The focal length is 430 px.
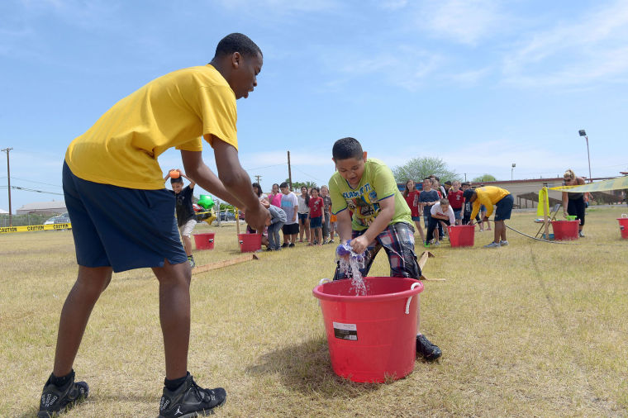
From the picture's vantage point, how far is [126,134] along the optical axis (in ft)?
7.04

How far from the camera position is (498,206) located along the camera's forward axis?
406 inches

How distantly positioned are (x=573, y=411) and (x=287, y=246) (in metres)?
10.7

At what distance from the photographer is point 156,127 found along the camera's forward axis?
7.21 feet

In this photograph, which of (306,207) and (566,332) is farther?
(306,207)

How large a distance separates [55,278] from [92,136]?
6.70m

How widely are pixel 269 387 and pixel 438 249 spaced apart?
8280 mm

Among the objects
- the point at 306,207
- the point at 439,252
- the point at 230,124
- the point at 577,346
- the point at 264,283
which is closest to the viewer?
the point at 230,124

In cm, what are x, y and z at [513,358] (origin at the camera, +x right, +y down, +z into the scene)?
(145, 109, 312)

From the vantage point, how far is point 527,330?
3.72 m

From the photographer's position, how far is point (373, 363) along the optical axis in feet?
9.04

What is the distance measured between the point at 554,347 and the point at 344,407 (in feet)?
6.07

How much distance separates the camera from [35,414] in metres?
2.52

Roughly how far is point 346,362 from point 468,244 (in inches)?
334

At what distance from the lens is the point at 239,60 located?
2387mm

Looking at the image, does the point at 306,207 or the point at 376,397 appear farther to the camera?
the point at 306,207

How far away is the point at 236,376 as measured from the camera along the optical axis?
9.81ft

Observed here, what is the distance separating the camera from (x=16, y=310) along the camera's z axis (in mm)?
5223

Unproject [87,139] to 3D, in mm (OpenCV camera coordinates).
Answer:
(-1187, -366, 2248)

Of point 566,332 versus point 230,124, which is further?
point 566,332

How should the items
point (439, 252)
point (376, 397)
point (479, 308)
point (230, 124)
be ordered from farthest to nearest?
point (439, 252)
point (479, 308)
point (376, 397)
point (230, 124)

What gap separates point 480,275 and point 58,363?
548 cm

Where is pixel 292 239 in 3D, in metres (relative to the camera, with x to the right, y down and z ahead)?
(-0.64, 0.94, 12.96)
